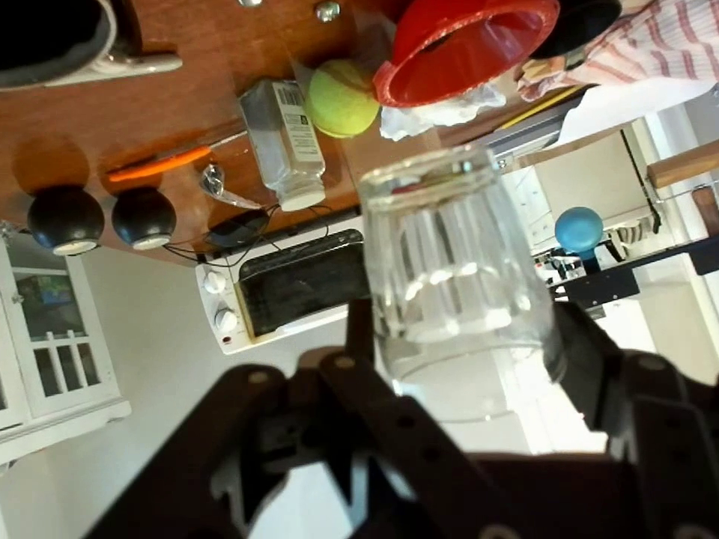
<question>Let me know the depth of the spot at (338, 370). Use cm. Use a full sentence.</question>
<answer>Seen from the camera, the spot at (338, 370) lies at a depth of 12.0 cm.</answer>
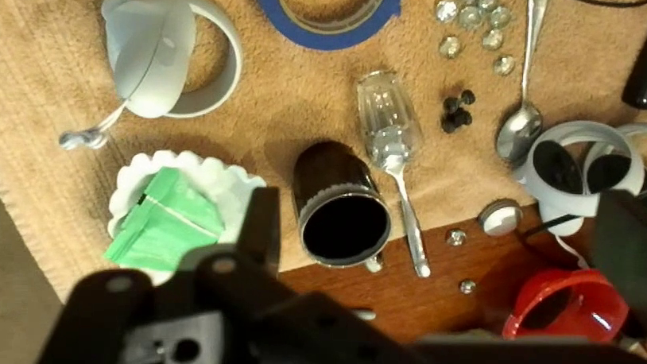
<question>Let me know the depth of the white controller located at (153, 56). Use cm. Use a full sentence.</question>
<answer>Seen from the camera, the white controller located at (153, 56) lies at a depth of 33.5 cm.</answer>
